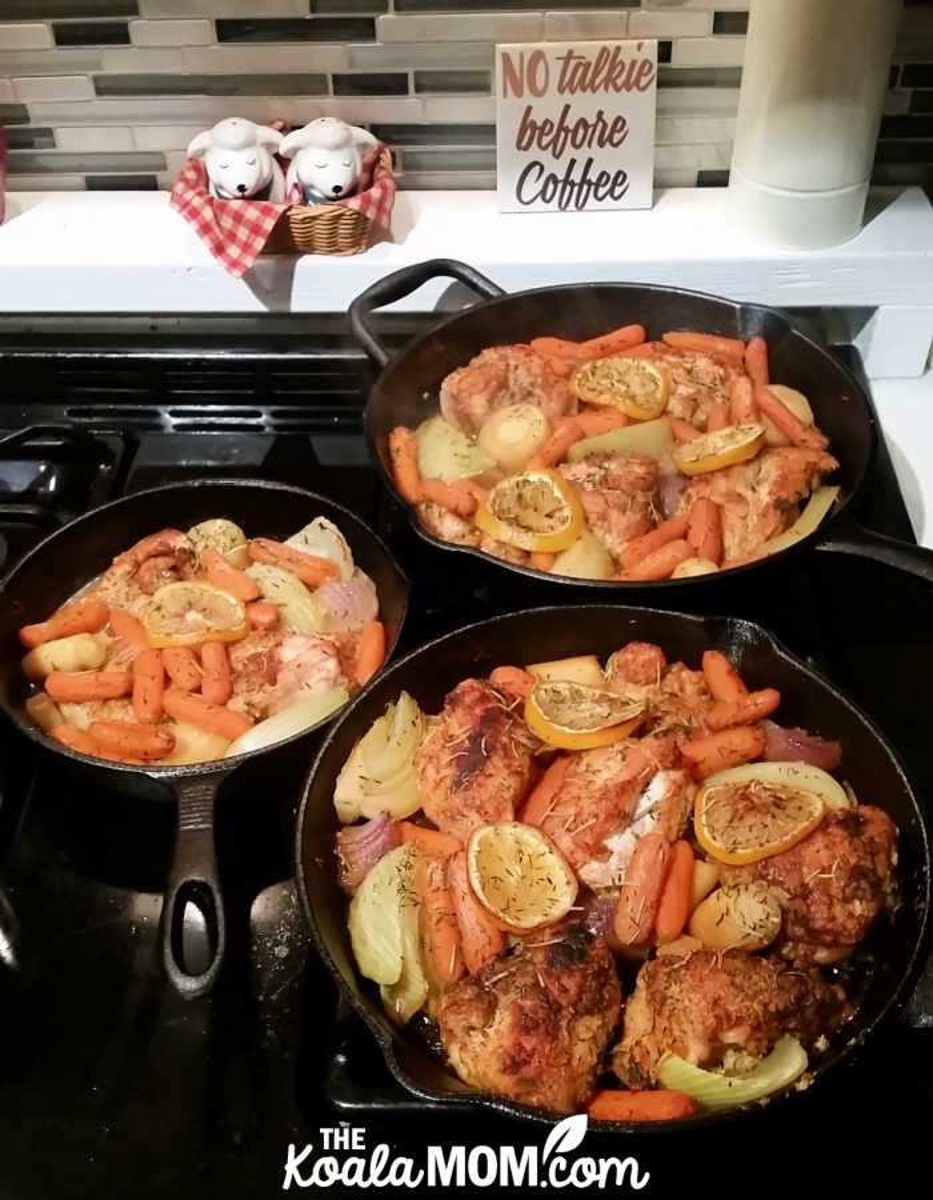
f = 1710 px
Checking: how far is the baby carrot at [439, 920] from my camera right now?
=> 74.7 centimeters
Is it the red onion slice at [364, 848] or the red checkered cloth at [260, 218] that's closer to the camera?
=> the red onion slice
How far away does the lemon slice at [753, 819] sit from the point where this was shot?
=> 76.5 centimeters
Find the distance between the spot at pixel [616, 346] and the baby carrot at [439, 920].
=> 39.9 centimeters
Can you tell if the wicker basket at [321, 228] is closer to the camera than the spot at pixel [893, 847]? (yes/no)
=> no
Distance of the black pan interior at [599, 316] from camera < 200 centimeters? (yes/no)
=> yes
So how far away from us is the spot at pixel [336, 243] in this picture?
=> 99.7 centimeters
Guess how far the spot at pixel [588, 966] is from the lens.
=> 72.1 centimeters
